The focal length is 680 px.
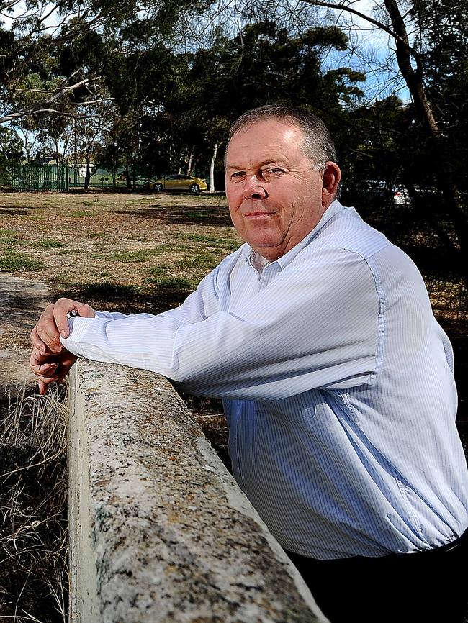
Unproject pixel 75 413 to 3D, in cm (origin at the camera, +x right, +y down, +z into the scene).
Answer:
(-51, 33, 218)

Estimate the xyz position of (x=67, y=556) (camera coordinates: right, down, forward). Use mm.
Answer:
(-626, 920, 2557)

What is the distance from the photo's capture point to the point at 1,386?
4688 millimetres

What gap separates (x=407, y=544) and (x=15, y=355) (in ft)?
14.2

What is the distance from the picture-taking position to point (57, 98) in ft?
97.8

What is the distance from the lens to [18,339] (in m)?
5.98

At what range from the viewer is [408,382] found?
171 centimetres

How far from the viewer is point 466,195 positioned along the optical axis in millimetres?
4906

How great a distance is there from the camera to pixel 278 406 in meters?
1.80

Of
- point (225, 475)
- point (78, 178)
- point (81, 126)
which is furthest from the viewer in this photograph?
point (78, 178)

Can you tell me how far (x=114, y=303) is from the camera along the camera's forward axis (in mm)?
8031

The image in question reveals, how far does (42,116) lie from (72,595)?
41520mm

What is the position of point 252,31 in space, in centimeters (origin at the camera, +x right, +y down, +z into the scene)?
(14, -214, 520)

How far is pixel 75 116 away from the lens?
29625 mm

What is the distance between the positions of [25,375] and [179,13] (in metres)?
3.03

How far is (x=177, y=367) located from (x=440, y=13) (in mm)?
4195

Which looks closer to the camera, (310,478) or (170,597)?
(170,597)

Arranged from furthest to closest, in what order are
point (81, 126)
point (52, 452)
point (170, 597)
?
point (81, 126) > point (52, 452) > point (170, 597)

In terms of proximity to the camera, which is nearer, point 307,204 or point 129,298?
point 307,204

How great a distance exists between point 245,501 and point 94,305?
6.71 metres

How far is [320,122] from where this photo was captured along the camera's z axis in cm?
205

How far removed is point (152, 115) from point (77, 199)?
2094 centimetres

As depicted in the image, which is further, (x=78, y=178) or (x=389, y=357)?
(x=78, y=178)
